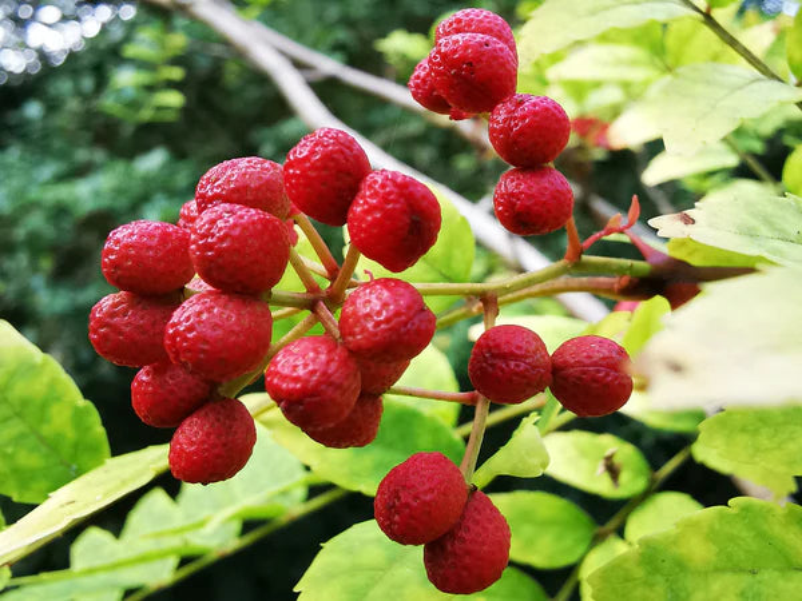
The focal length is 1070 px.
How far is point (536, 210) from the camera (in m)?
0.057
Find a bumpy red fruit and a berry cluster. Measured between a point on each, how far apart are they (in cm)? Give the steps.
Bumpy red fruit: at (219, 334), depth ≈ 5.1 cm
Berry cluster: at (231, 313), depth ≈ 5.1 cm
Difference across the image ≈ 0.1 cm
Depth difference = 5.1 - 5.1 = 0.0 cm
Straight-line distance = √(difference across the image² + depth difference²) = √(0.1² + 0.0²) = 0.1 cm
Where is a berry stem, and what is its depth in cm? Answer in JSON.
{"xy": [480, 402], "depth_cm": 5.9}
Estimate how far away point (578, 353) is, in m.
0.057
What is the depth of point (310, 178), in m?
0.053
